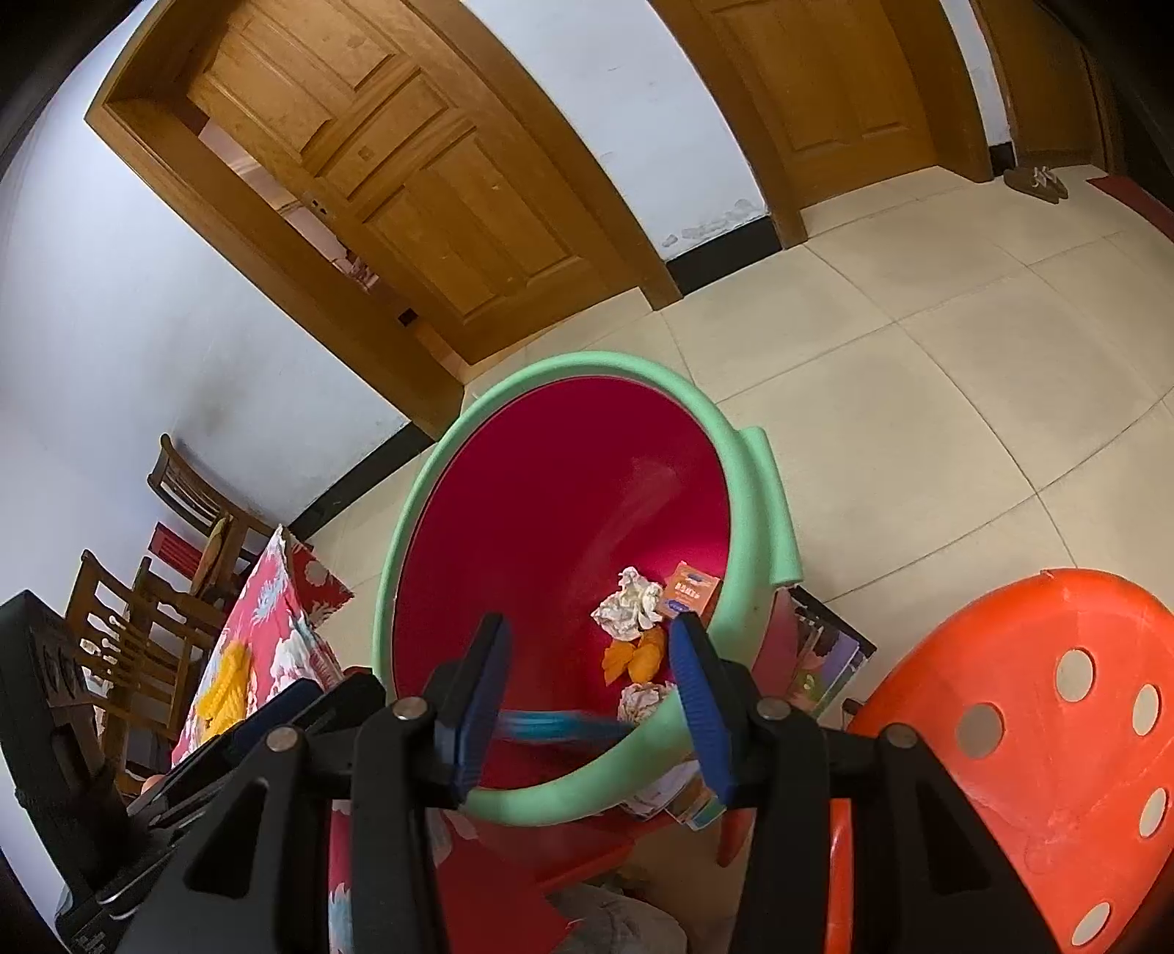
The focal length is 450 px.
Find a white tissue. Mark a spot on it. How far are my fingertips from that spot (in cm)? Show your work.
Where the fingertips would meet: pixel (591, 635), depth ≈ 12.9 cm
White tissue: pixel (629, 610), depth ≈ 41.0 cm
Ahead = object depth - fingertip depth = 41.0 - 12.9 = 28.1 cm
Right of the fingertips ≈ 3.8 cm
Down from the fingertips ≈ 5.6 cm
Distance = sqrt(ahead^2 + right^2 + down^2) = sqrt(28.1^2 + 3.8^2 + 5.6^2) = 28.9 cm
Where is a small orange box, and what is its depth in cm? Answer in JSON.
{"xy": [690, 588], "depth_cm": 37.1}
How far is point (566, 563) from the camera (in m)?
0.393
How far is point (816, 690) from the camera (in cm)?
32.5
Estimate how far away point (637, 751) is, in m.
0.133
